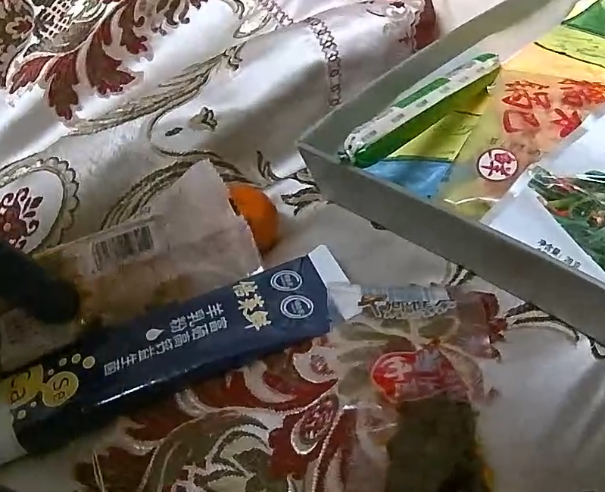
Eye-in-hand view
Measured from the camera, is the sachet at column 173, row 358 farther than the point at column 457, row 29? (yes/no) no
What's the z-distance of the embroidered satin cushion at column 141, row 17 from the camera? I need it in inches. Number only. 14.2
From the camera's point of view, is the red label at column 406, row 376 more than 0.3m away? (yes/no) no
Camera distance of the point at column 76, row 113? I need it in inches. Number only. 13.5
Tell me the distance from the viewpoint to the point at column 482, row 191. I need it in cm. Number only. 20.3
